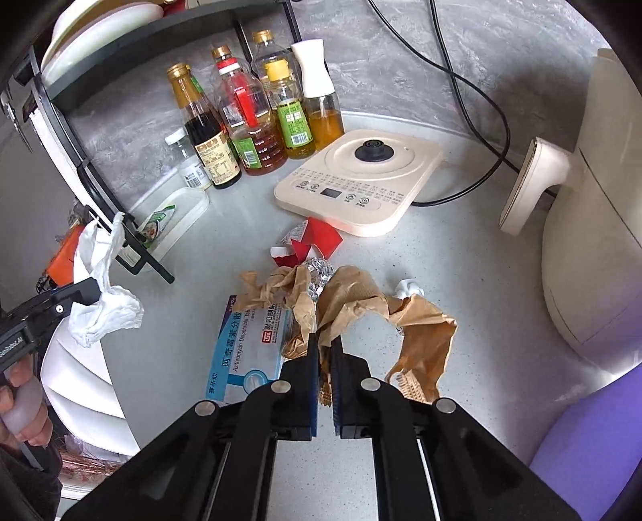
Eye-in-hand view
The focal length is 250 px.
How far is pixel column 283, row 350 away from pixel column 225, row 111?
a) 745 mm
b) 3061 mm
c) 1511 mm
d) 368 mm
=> d) 368 mm
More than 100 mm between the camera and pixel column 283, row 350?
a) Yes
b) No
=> a) Yes
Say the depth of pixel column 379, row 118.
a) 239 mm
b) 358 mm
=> b) 358 mm
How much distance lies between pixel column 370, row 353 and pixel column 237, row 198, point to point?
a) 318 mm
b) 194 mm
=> a) 318 mm
